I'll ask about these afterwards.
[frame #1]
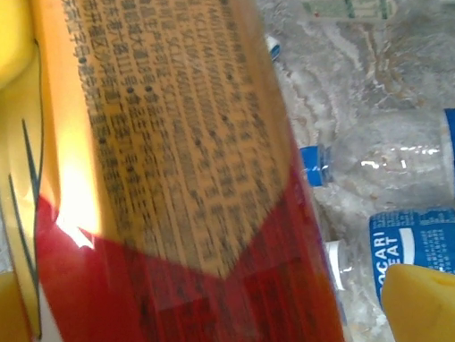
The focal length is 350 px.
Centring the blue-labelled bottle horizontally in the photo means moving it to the left.
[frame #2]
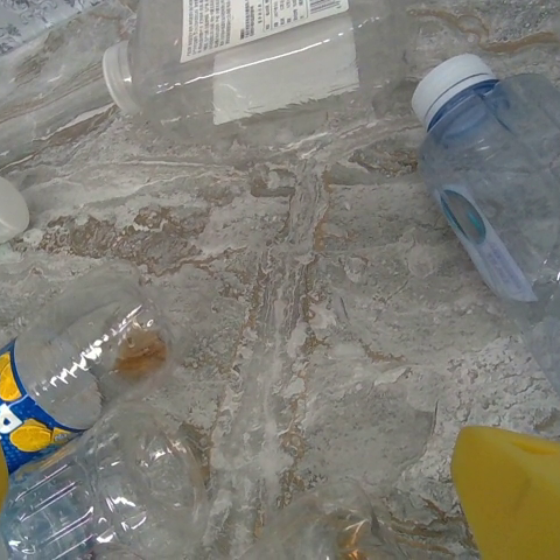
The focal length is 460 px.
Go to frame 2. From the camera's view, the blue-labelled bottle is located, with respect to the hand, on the left.
